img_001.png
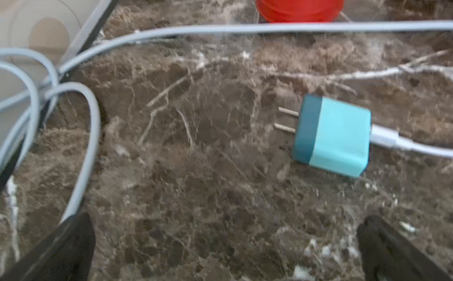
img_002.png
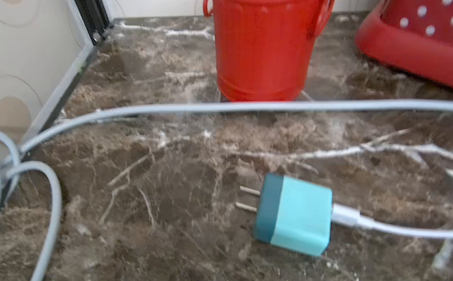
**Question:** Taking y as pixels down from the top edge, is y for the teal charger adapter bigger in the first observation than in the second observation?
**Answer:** no

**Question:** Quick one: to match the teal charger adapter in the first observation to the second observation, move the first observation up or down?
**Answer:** down

